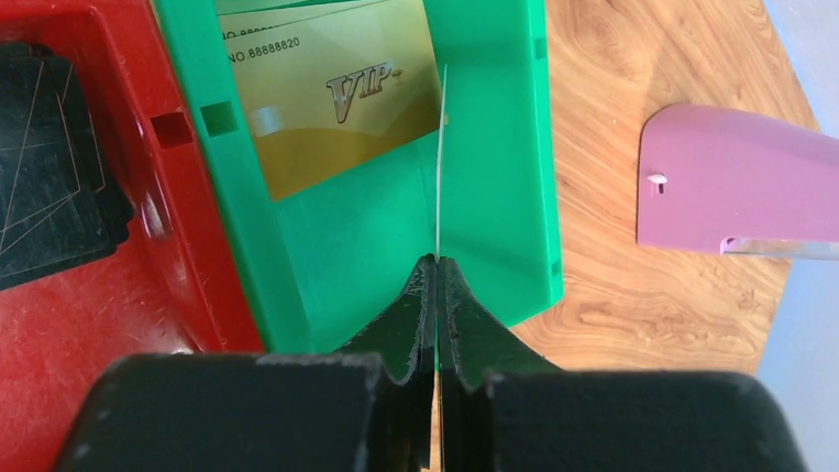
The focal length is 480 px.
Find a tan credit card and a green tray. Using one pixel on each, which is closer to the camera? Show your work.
Tan credit card: pixel (338, 78), depth ≈ 17.0 cm
Green tray: pixel (328, 245), depth ≈ 21.5 cm
Comparison: 17.0 < 21.5
Answer: tan credit card
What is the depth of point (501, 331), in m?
0.09
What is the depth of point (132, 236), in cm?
16.5
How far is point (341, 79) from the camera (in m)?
0.17
